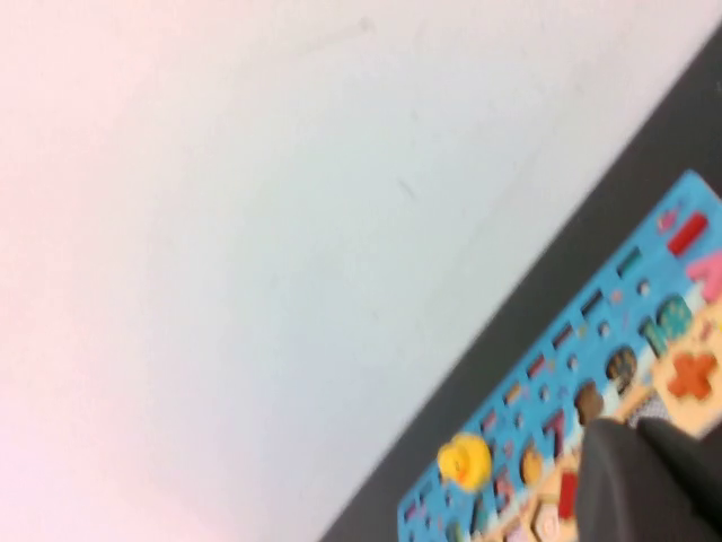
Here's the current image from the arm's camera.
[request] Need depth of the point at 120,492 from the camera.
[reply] Approximately 51.7 cm
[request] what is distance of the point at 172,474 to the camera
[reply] Approximately 50.8 cm
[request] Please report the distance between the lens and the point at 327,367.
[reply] Approximately 45.8 cm
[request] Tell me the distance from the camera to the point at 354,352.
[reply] Approximately 45.2 cm
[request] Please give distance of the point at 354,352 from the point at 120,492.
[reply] Approximately 21.9 cm
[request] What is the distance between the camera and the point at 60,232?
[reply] Approximately 40.0 cm
